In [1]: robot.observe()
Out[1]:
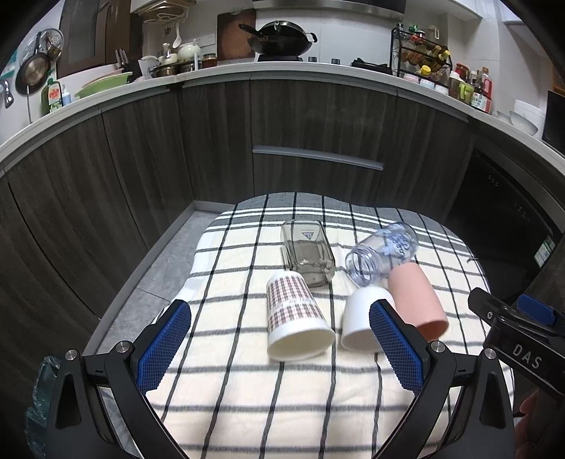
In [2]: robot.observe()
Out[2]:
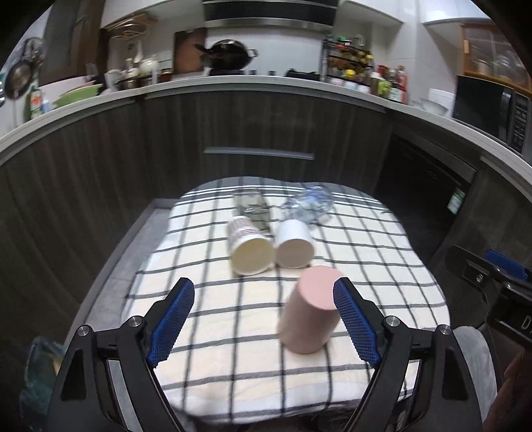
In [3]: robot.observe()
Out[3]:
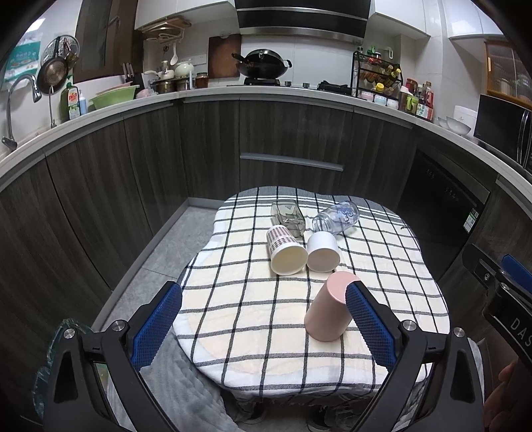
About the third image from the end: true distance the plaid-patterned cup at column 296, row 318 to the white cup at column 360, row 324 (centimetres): 6.7
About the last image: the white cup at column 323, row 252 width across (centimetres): 6.4
